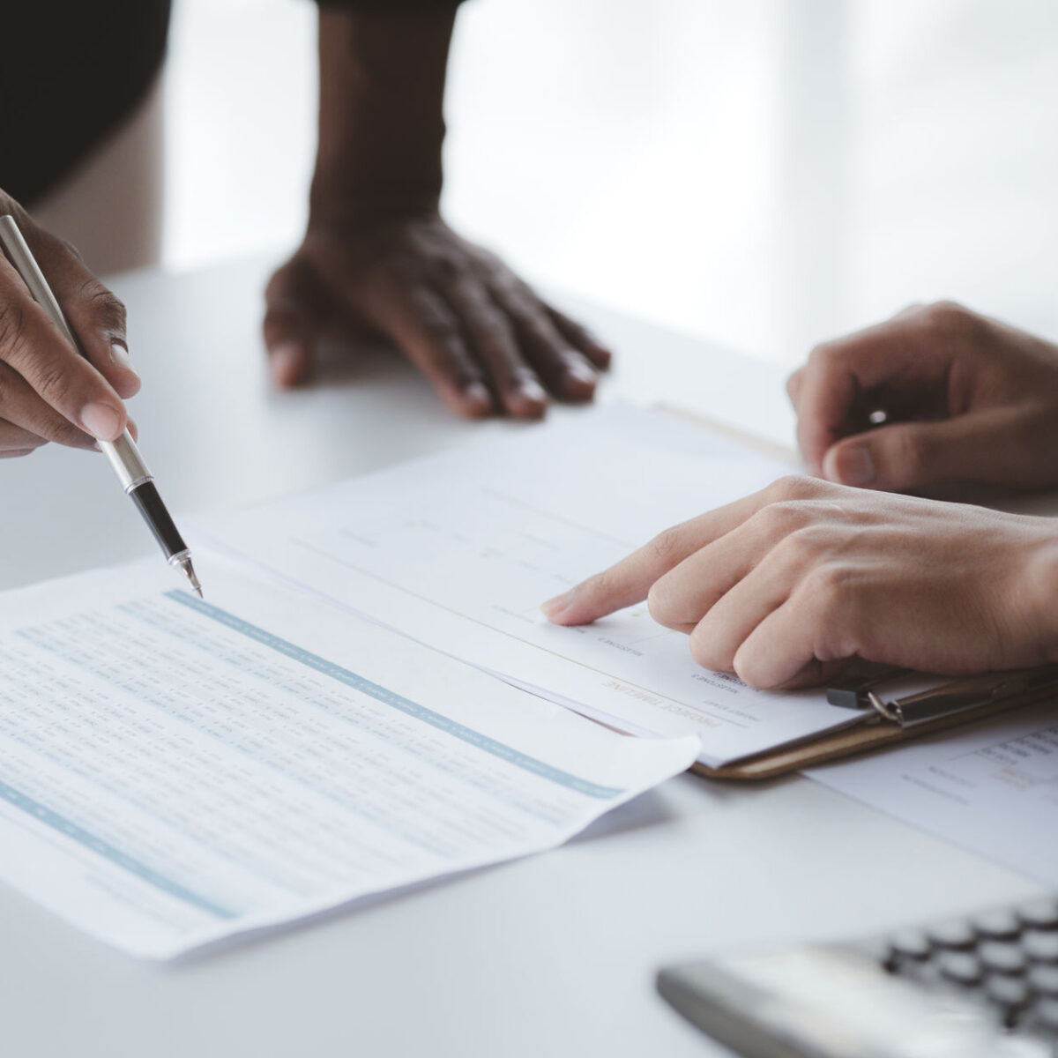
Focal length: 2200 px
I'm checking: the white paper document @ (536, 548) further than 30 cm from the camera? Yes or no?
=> Yes.
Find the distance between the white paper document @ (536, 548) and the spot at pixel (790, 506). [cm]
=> 11.1
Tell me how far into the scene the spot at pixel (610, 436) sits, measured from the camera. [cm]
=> 86.7
